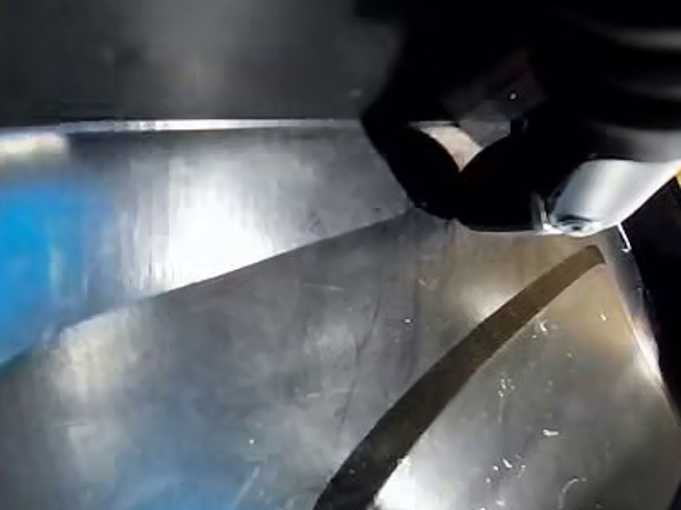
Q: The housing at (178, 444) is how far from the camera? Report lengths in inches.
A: About 3.0 inches.
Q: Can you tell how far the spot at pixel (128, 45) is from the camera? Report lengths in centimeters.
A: It's roughly 6.9 centimeters from the lens.
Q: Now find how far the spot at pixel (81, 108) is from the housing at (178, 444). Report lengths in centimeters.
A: Just about 5.3 centimeters.
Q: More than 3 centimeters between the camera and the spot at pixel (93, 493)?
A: yes
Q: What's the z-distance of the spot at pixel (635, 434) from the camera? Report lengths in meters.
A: Approximately 0.166 meters.
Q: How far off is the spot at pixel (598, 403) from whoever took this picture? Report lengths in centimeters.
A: The depth is 15.4 centimeters.
